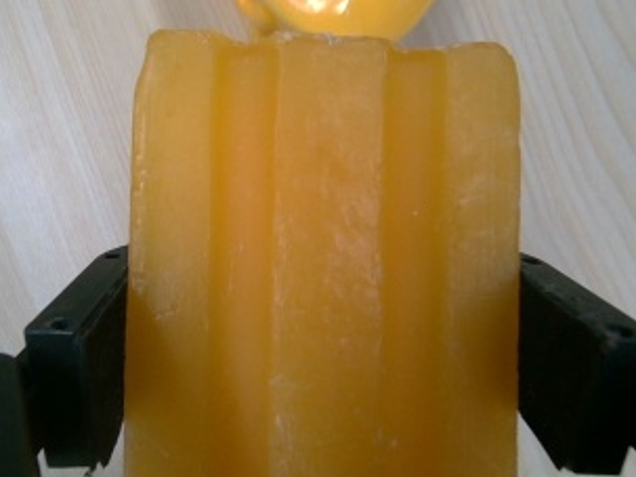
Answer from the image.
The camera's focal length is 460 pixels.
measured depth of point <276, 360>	0.071 m.
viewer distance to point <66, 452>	0.064 m.
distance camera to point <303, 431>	0.071 m.
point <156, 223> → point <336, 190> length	0.029 m.
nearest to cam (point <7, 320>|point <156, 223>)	Point <156, 223>.
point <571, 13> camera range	0.205 m.
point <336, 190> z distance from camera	0.072 m.
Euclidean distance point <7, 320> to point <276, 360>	0.140 m.
